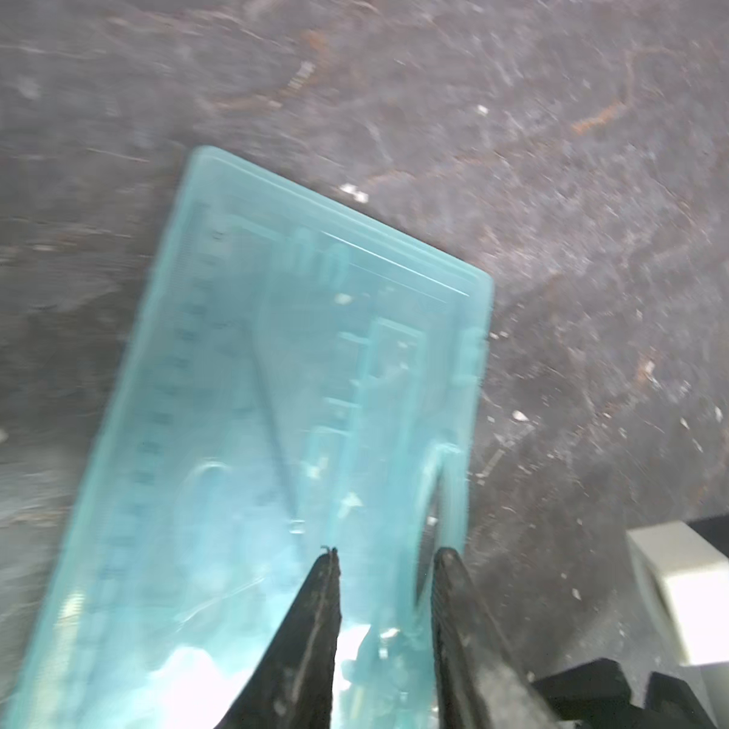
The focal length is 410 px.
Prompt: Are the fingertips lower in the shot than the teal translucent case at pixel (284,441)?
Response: Yes.

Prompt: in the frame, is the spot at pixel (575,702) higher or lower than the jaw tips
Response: Lower.

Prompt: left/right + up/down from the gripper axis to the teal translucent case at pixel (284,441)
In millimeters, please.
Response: Left by 44 mm, down by 25 mm.

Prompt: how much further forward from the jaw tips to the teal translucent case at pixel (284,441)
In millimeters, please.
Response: 80 mm.

